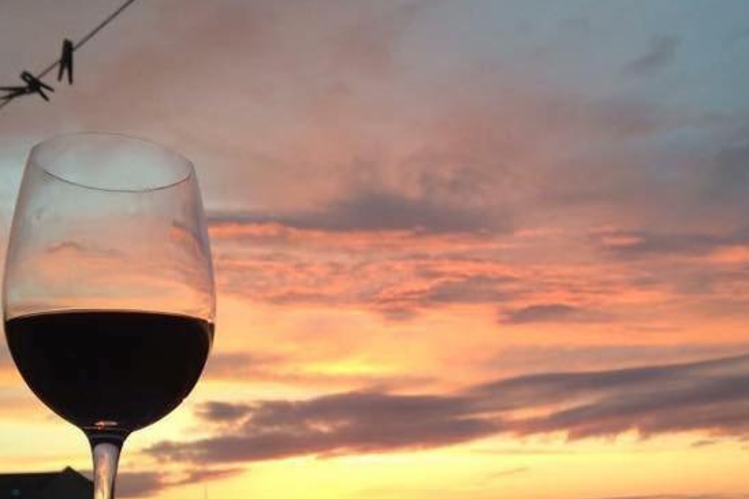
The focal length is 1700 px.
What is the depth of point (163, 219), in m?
0.715
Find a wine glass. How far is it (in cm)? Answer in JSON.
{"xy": [105, 326], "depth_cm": 71.3}
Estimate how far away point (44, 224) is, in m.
0.704
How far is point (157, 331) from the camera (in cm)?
72.0
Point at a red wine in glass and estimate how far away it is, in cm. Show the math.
Location: (110, 362)
Endpoints: (11, 354), (202, 365)
Apparent span = √((202 - 11)² + (365 - 354)²) = 191 px
Actual span ≈ 8.1 cm
Depth = focal length · actual span / apparent span = 1700 · 8.1 / 191 = 72.1 cm
